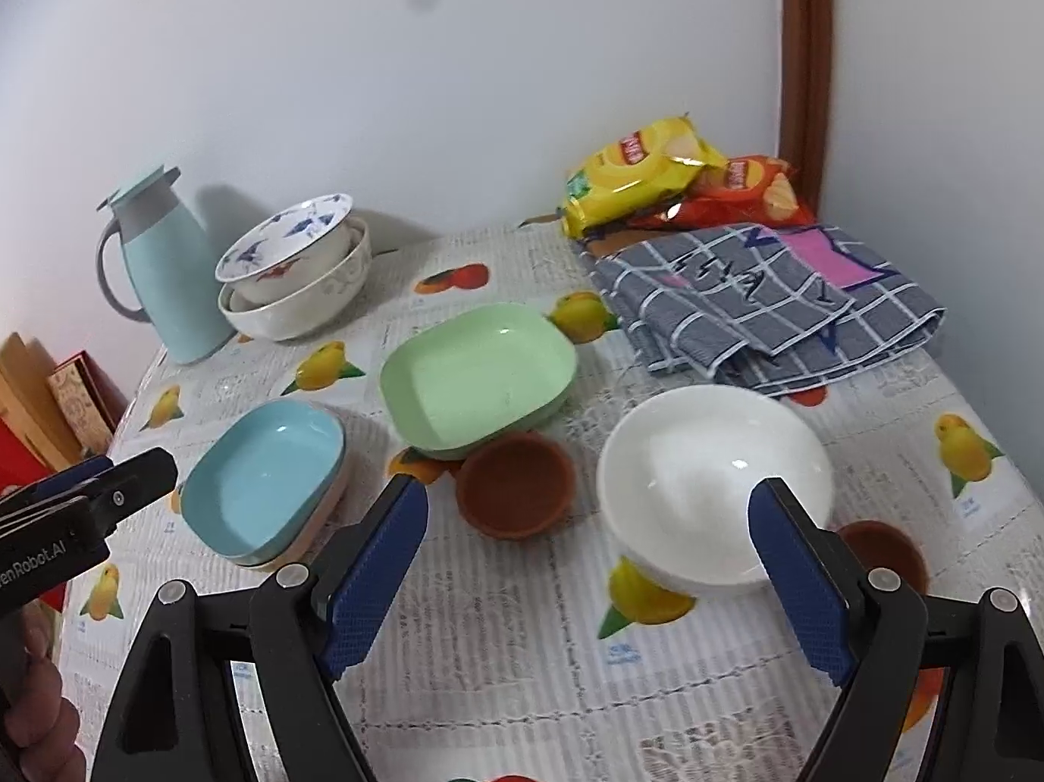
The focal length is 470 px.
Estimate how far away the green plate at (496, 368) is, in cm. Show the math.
Actual size ~ 14.7 cm
Edges: (391, 416), (567, 338)
Apparent size = sqrt((567 - 391)**2 + (416 - 338)**2) = 193 px
Depth = focal length * actual size / apparent size = 470 * 14.7 / 193 = 35.8 cm
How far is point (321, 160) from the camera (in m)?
0.473
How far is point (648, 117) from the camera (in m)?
0.551
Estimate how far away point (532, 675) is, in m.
0.202
